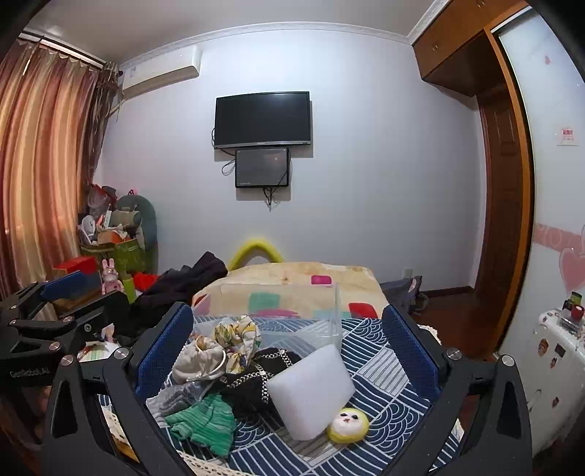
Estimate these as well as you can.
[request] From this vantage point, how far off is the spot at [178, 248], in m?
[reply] The distance between the lens and the spot at [178, 248] is 1.76m.
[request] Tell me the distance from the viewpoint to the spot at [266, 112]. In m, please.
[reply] The spot at [266, 112] is at a depth of 1.45m.
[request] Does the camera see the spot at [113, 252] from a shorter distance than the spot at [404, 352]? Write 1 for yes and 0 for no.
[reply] 0
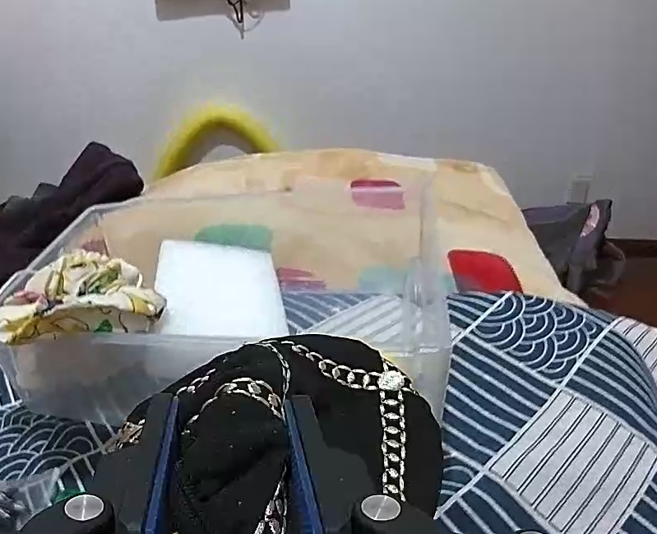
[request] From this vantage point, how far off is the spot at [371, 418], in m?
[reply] The distance between the lens and the spot at [371, 418] is 0.12m.
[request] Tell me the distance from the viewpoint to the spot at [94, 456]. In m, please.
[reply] The spot at [94, 456] is at a depth of 0.25m.
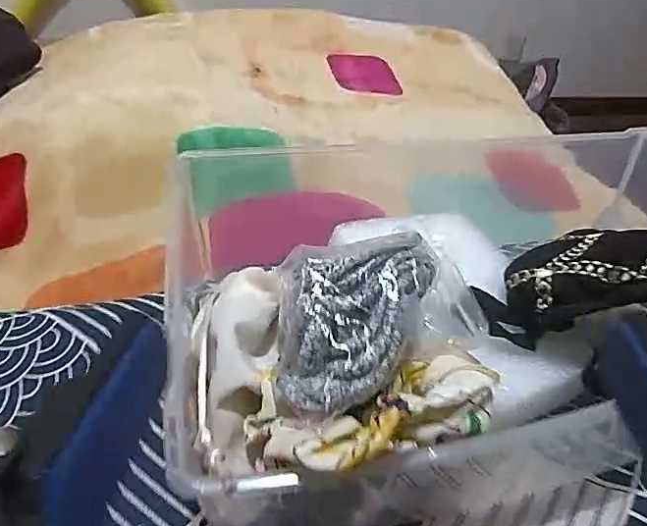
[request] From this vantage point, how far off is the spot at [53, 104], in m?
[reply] The distance between the lens and the spot at [53, 104] is 0.54m.
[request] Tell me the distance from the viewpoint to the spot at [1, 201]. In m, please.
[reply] The spot at [1, 201] is at a depth of 0.49m.
